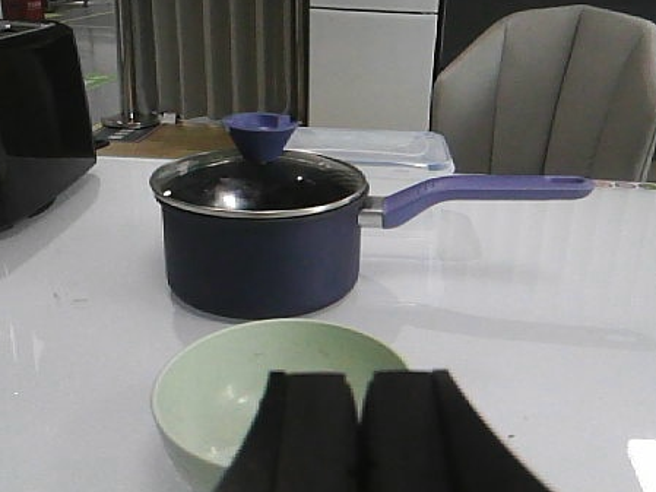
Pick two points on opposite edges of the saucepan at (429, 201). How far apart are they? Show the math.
True size ≈ 33.7 cm
Endpoints: (162, 223), (592, 188)
Size in pixels = √((592 - 162)² + (223 - 188)²) = 431 px
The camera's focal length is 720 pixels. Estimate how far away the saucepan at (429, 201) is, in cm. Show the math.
Depth = focal length × true size / size in pixels = 720 × 33.7 / 431 = 56.3 cm
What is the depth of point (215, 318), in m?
0.55
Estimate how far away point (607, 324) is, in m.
0.57
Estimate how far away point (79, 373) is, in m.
0.48
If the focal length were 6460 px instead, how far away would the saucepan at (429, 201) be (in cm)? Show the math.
Depth = focal length × true size / size in pixels = 6460 × 33.7 / 431 = 505.1 cm
